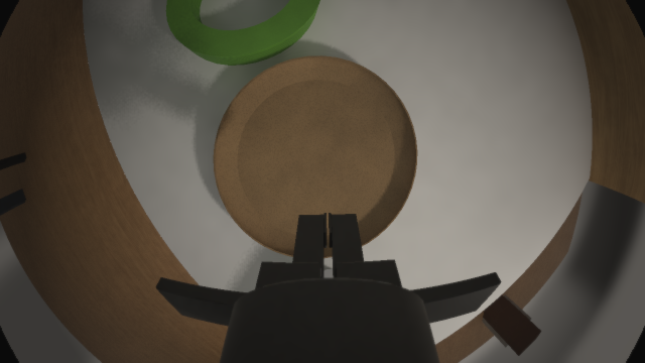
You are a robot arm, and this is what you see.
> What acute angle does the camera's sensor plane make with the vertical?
About 72 deg
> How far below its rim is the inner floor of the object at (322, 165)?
About 0.4 inches
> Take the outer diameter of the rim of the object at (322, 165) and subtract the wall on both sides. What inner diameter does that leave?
About 5.9 inches
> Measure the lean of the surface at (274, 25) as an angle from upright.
About 90 deg
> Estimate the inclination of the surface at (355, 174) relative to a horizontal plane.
About 0 deg
